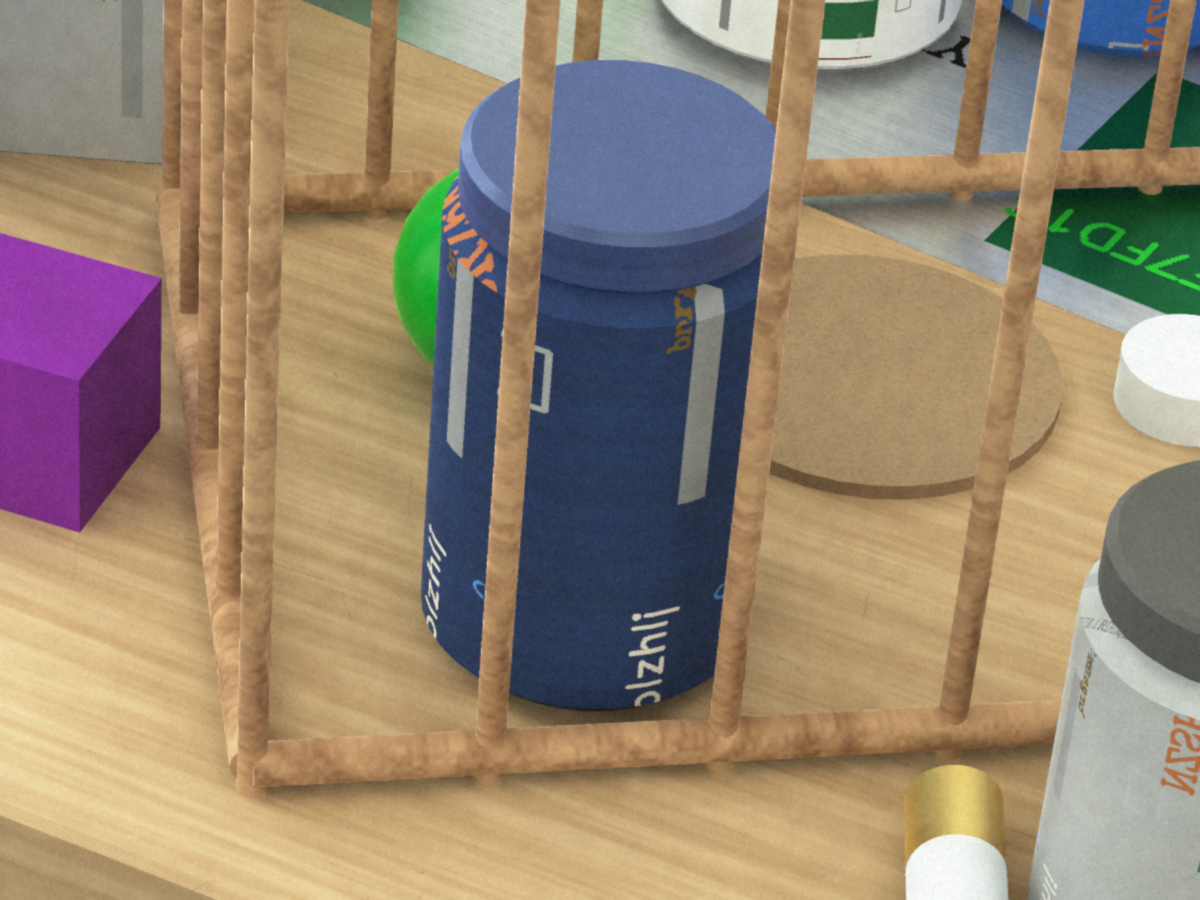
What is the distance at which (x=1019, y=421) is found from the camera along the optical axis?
102.3 centimetres

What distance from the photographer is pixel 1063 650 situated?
3.160ft

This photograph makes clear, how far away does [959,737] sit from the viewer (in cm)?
92.5

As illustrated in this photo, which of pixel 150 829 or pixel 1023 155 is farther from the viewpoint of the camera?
pixel 1023 155

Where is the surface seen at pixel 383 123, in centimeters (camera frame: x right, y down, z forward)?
(-5.4, -8.1, 106.0)

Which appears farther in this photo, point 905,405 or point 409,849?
point 905,405

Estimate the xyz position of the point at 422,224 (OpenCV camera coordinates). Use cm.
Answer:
(-4.2, -5.3, 99.8)

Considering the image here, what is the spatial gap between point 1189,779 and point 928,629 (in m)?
0.15

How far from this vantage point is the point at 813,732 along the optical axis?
91.9cm

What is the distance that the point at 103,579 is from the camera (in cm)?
95.9

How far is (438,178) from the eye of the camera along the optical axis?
1.07 m

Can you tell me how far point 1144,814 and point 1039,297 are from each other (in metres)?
0.26

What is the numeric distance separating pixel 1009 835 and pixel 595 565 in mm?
107

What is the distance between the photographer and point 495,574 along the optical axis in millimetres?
879

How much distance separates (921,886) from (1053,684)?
9.5 cm

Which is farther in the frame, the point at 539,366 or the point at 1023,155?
the point at 1023,155

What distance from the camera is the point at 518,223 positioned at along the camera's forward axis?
82.5cm
